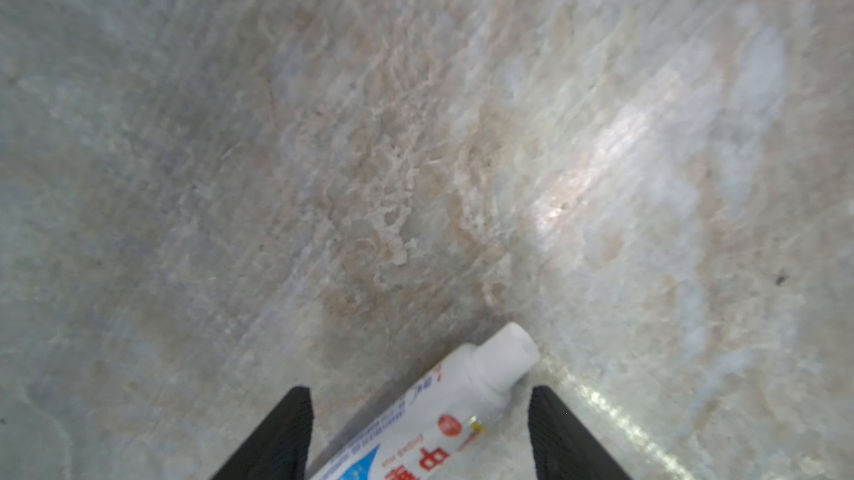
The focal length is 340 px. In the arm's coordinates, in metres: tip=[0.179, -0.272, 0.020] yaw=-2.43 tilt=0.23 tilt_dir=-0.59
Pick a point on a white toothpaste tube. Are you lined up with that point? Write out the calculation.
White toothpaste tube: pixel (433, 423)
Where the gripper would land: (423, 398)
Error right in the picture ~ 0.004 m
Error up in the picture ~ 0.000 m
Picture right, in the arm's axes = (cos(yaw), sin(yaw)) = (cos(-2.43), sin(-2.43)) = (-0.757, -0.653)
Picture up, in the arm's axes = (-sin(yaw), cos(yaw)) = (0.653, -0.757)
Move = error right * picture right + error up * picture up = 0.004 * (-0.757, -0.653) + 0.000 * (0.653, -0.757) = (-0.003, -0.003) m
New position = tip + move = (0.179, -0.272) + (-0.003, -0.003) = (0.176, -0.275) m
Length of the move = sqrt((-0.003)**2 + (-0.003)**2) = 0.004 m
Lined up (within 0.02 m)? 0.004 < 0.02, so yes
